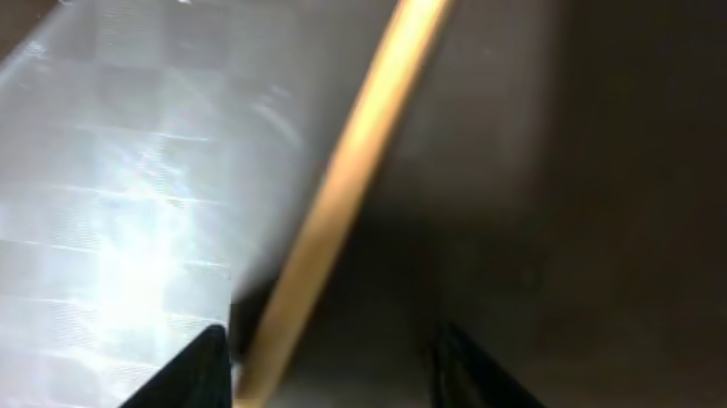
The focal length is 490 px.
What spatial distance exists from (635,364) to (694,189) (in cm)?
3.7

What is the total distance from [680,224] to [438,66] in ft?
0.184

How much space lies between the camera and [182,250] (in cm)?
9.7

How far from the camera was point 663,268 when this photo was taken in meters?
0.101

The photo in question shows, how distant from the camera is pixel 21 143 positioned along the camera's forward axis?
9.1 centimetres

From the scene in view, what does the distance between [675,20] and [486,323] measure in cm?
6.6

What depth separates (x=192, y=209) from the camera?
3.74 inches

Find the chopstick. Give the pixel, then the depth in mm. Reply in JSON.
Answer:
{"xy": [362, 146], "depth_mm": 93}

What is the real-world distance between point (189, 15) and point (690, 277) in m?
0.110

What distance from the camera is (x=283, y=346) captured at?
10.1cm

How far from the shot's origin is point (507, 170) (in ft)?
0.312

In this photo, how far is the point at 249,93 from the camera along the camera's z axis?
9.0 centimetres

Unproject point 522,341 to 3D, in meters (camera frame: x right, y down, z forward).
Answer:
(0.032, 0.028, 0.103)

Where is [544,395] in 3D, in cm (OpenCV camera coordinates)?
(3.8, 4.0, 10.6)

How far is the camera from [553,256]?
99 millimetres
